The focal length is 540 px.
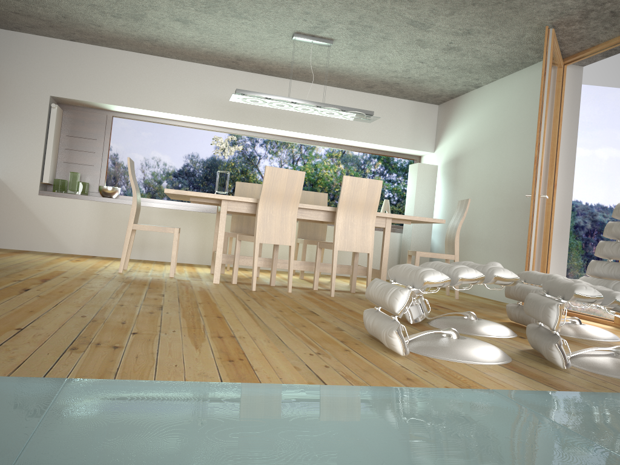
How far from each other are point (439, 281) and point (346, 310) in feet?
4.79

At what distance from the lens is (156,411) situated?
1.39 metres

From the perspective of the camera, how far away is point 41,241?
6.11 meters

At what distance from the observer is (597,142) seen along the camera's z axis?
17.9 metres

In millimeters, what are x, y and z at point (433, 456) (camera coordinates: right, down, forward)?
(293, 570, 1272)

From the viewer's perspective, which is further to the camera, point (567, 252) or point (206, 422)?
point (567, 252)

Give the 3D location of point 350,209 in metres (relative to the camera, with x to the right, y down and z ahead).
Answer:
(0.34, -0.06, 4.55)

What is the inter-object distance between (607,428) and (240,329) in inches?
63.3

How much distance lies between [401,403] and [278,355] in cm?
64

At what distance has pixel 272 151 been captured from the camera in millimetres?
7239

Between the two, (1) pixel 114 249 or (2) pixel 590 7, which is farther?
(1) pixel 114 249

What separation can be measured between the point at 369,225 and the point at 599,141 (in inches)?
644

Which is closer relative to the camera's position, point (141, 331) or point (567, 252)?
point (141, 331)

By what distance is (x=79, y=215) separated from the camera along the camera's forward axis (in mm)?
6217

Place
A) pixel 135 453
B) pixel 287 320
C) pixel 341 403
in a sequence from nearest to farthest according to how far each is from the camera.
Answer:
pixel 135 453 < pixel 341 403 < pixel 287 320

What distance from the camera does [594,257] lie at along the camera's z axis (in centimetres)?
1780

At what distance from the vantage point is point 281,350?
226cm

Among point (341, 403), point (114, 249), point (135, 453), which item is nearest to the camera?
point (135, 453)

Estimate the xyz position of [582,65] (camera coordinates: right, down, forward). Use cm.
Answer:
(272, -151, 535)

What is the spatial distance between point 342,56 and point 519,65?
184 cm

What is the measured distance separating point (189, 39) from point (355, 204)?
2.74m

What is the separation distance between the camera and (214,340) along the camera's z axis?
232cm

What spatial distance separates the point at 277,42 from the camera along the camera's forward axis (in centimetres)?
558
